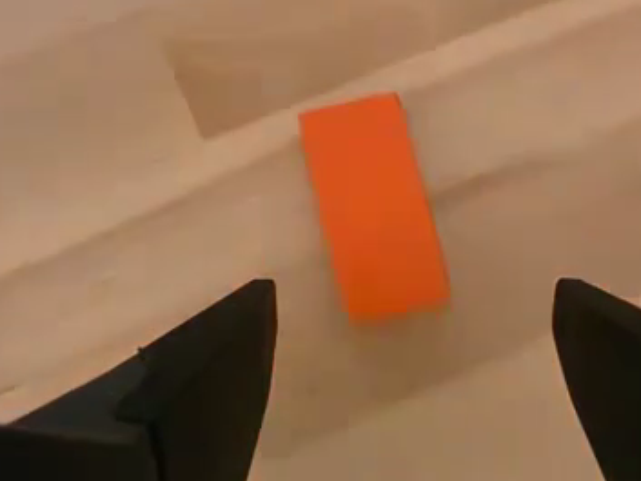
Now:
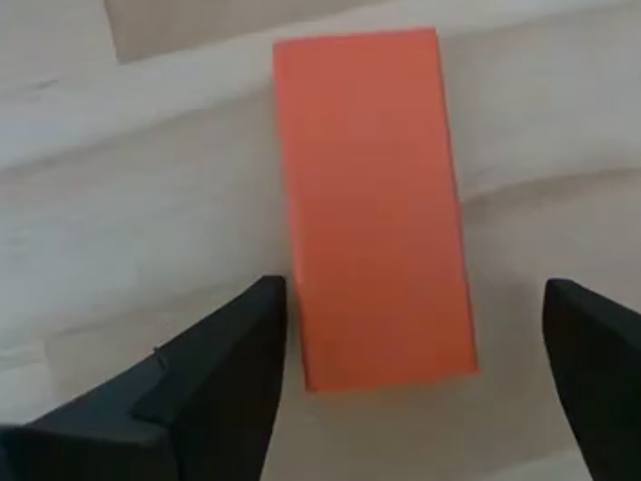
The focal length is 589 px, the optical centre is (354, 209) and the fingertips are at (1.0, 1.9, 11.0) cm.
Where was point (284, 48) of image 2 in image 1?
[304, 116]
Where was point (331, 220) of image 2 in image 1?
[348, 220]
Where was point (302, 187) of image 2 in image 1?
[326, 205]
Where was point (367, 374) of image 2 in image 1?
[382, 311]
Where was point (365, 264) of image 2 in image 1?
[372, 244]
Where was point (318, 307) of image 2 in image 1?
[345, 279]
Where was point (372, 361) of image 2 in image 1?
[384, 303]
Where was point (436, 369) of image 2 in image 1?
[423, 302]
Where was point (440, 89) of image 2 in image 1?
[405, 131]
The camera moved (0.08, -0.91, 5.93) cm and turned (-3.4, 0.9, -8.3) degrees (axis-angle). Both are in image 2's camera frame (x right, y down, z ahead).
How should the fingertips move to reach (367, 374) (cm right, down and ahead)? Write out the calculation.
Match in image 1: (382, 311)
Lens distortion: small
Corrected for the turn = (382, 311) rotated by (3.4, -0.9, 8.3) degrees = (360, 278)
Parallax in y = 278 - 374 = -96 px
Pixels from centre = 278 - 209 = 69 px
Depth = (focal length * move down - pixels from centre * move ahead) / parallax = (589 * (-0.91) - 69 * 5.93) / (-96) = (-535.99 - 409.17) / (-96) = -945.16 / (-96) = 9.8 cm
Right of the camera = (x - centre x) * depth / focal length = (367 - 354) * 9.8 / 589 = 0.2 cm
Down from the camera = (y - centre y) * depth / focal length = (374 - 209) * 9.8 / 589 = 2.7 cm
Offset = (right, down, depth) - fingertips = (0.2, 2.7, 9.8) - (1.0, 1.9, 11.0) = (-0.8, 0.8, -1.2) cm
Between the fingers? yes
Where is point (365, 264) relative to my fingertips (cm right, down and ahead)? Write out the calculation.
Match in image 1: (372, 244)
Lens distortion: small
Corrected for the turn = (372, 244) rotated by (3.4, -0.9, 8.3) degrees = (360, 211)
Parallax in y = 211 - 264 = -53 px
Pixels from centre = 211 - 209 = 2 px
Depth = (focal length * move down - pixels from centre * move ahead) / parallax = (589 * (-0.91) - 2 * 5.93) / (-53) = (-535.99 - 11.86) / (-53) = -547.85 / (-53) = 10.3 cm
Right of the camera = (x - centre x) * depth / focal length = (365 - 354) * 10.3 / 589 = 0.2 cm
Down from the camera = (y - centre y) * depth / focal length = (264 - 209) * 10.3 / 589 = 1.0 cm
Offset = (right, down, depth) - fingertips = (0.2, 1.0, 10.3) - (1.0, 1.9, 11.0) = (-0.8, -0.9, -0.7) cm
Between the fingers? maybe
